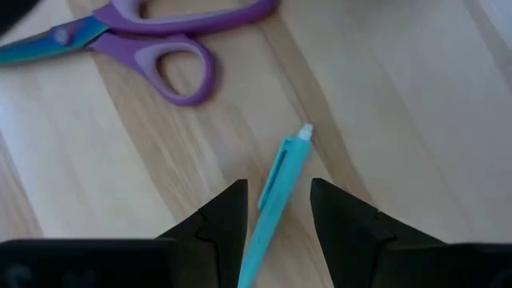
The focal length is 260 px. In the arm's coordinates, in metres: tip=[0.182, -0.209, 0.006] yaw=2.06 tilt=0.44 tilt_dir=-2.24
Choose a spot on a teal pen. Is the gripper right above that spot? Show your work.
Teal pen: pixel (276, 188)
Going straight down, the gripper lands at: (285, 188)
Error right in the picture ≈ -0.004 m
Error up in the picture ≈ 0.000 m
Picture right, in the arm's axes = (cos(yaw), sin(yaw)) = (cos(2.06), sin(2.06)) = (-0.470, 0.883)
Picture up, in the arm's axes = (-sin(yaw), cos(yaw)) = (-0.883, -0.470)
Move = error right × picture right + error up × picture up = -0.004 × (-0.470, 0.883) + 0.000 × (-0.883, -0.470) = (0.002, -0.004) m
Goal = tip + move = (0.182, -0.209) + (0.002, -0.004) = (0.184, -0.213) m
Length of the move = √(0.002² + (-0.004)²) = 0.004 m
Lined up (within 0.02 m)? 0.004 < 0.02, so yes
